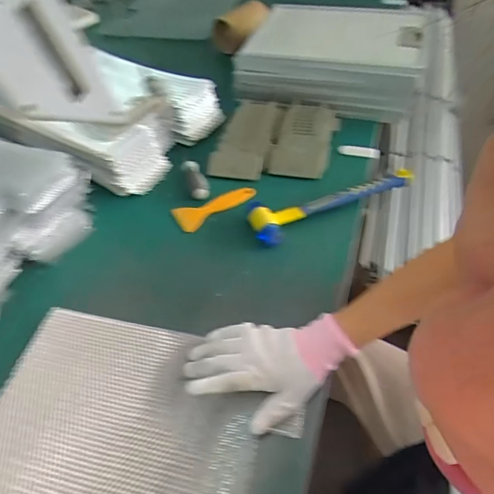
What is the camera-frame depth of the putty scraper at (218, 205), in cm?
63.6
